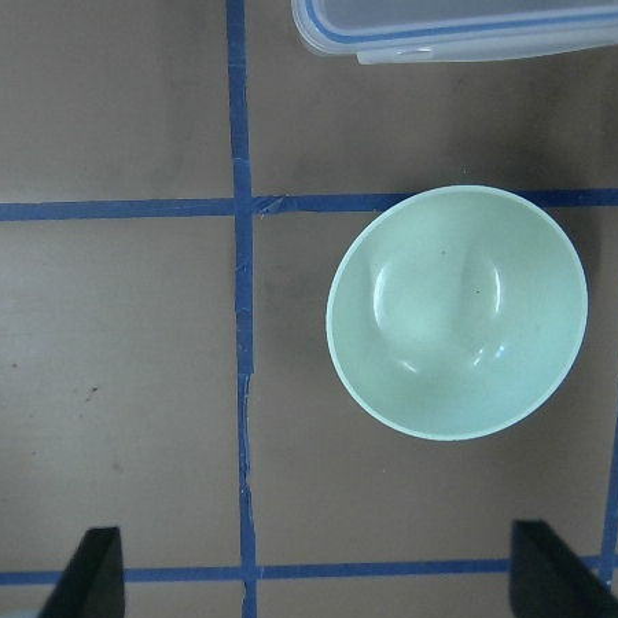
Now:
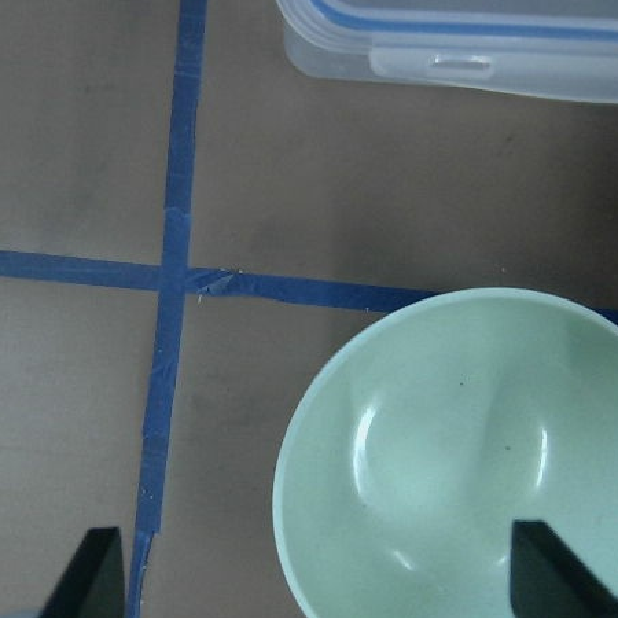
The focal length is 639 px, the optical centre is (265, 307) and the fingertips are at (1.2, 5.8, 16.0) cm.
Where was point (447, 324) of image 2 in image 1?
[426, 214]
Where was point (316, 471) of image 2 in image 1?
[351, 317]
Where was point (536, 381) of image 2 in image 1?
[491, 245]
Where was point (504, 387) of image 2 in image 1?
[471, 252]
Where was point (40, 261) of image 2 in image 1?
[155, 204]
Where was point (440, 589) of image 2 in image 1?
[436, 383]
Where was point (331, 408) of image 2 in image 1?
[357, 277]
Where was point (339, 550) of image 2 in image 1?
[371, 364]
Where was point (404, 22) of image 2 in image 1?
[376, 34]
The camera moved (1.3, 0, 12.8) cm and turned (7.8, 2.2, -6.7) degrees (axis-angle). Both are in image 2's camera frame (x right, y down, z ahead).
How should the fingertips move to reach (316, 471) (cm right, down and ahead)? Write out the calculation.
Same point in image 1: (351, 317)
Lens distortion: small
With the camera's turn undone = (351, 317) rotated by (-7.8, -2.2, 6.7) degrees = (320, 413)
Parallax in y = 413 - 471 = -58 px
Pixels from centre = 413 - 307 = 106 px
Depth = (focal length · move down - pixels from centre · move ahead) / parallax = (639 · 0 - 106 · 12.8) / (-58) = (0 - 1356.8) / (-58) = -1356.8 / (-58) = 23.4 cm
Right of the camera = (x - centre x) · depth / focal length = (316 - 265) · 23.4 / 639 = 1.9 cm
Down from the camera = (y - centre y) · depth / focal length = (471 - 307) · 23.4 / 639 = 6.0 cm
Offset = (right, down, depth) - fingertips = (1.9, 6.0, 23.4) - (1.2, 5.8, 16.0) = (0.7, 0.2, 7.4) cm
Between the fingers? no
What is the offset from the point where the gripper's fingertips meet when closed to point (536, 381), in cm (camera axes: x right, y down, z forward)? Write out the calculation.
Same point in image 1: (491, 245)
Lens distortion: small
With the camera's turn undone = (491, 245) rotated by (-7.8, -2.2, 6.7) degrees = (464, 357)
Parallax in x = 464 - 536 = -72 px
Pixels from centre = 464 - 265 = 199 px
Depth = (focal length · move right - pixels from centre · move ahead) / parallax = (639 · 1.3 - 199 · 12.8) / (-72) = (830.7 - 2547.2) / (-72) = -1716.5 / (-72) = 23.8 cm
Right of the camera = (x - centre x) · depth / focal length = (536 - 265) · 23.8 / 639 = 10.1 cm
Down from the camera = (y - centre y) · depth / focal length = (381 - 307) · 23.8 / 639 = 2.8 cm
Offset = (right, down, depth) - fingertips = (10.1, 2.8, 23.8) - (1.2, 5.8, 16.0) = (8.9, -3.0, 7.8) cm
Between the fingers? no
